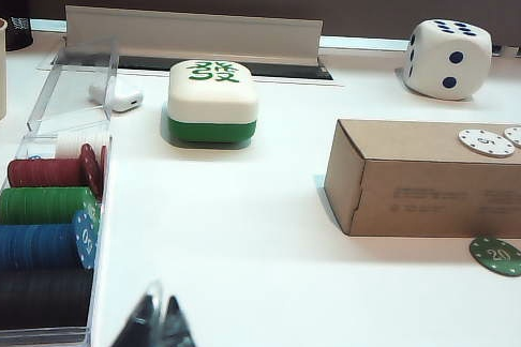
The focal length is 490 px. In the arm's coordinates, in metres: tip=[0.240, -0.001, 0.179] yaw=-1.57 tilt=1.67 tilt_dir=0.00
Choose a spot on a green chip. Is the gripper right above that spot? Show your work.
Green chip: at (500, 255)
Where the gripper would land: below the image
Offset right in the image ≈ 0.226 m
Offset up in the image ≈ 0.219 m
Image right, in the arm's axes = (cos(yaw), sin(yaw)) = (cos(-1.57), sin(-1.57)) = (0.001, -1.000)
Image up, in the arm's axes = (-sin(yaw), cos(yaw)) = (1.000, 0.001)
Move = offset right × image right + offset up × image up = 0.226 × (0.001, -1.000) + 0.219 × (1.000, 0.001) = (0.219, -0.226) m
Goal = tip + move = (0.240, -0.001) + (0.219, -0.226) = (0.459, -0.227) m
Distance to move = √(0.219² + (-0.226)²) = 0.315 m
Lined up (within 0.02 m)? 0.315 ≥ 0.02, so no
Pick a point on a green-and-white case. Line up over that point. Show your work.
Green-and-white case: at (211, 102)
Where the gripper would land: below the image
Offset right in the image ≈ 0.014 m
Offset up in the image ≈ 0.342 m
Image right, in the arm's axes = (cos(yaw), sin(yaw)) = (cos(-1.57), sin(-1.57)) = (0.001, -1.000)
Image up, in the arm's axes = (-sin(yaw), cos(yaw)) = (1.000, 0.001)
Move = offset right × image right + offset up × image up = 0.014 × (0.001, -1.000) + 0.342 × (1.000, 0.001) = (0.342, -0.014) m
Goal = tip + move = (0.240, -0.001) + (0.342, -0.014) = (0.582, -0.015) m
Distance to move = √(0.342² + (-0.014)²) = 0.342 m
Already lined up (within 0.02 m)? 0.342 ≥ 0.02, so no
